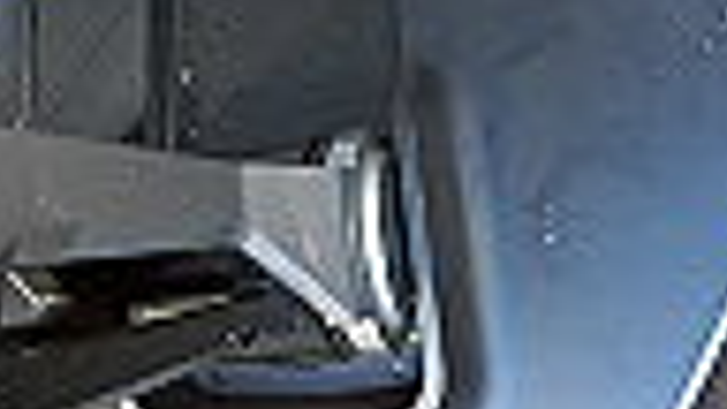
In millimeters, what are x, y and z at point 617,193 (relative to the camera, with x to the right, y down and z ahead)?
(145, -7, 390)

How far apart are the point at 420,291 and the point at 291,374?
3.85 inches

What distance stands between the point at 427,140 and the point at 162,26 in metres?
0.234

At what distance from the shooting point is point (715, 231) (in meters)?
0.374

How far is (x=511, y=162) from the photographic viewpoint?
1.347 ft

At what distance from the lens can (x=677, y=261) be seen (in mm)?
375

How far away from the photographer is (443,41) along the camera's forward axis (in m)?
0.438

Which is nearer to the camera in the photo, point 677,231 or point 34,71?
point 677,231

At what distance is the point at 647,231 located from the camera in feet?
1.255

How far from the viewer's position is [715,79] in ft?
1.275

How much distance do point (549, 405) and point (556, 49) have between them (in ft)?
0.694

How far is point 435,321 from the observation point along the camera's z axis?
404 millimetres

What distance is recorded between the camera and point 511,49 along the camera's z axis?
1.390 feet

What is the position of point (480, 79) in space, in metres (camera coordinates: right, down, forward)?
(0.074, -0.080, 0.426)

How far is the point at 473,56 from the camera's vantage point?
0.430 meters

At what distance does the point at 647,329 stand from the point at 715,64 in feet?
0.512

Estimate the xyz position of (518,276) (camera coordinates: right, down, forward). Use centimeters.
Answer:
(9.1, 4.2, 39.8)

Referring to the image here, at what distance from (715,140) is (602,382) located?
0.489 ft

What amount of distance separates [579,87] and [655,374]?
0.556 ft

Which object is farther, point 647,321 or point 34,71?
point 34,71
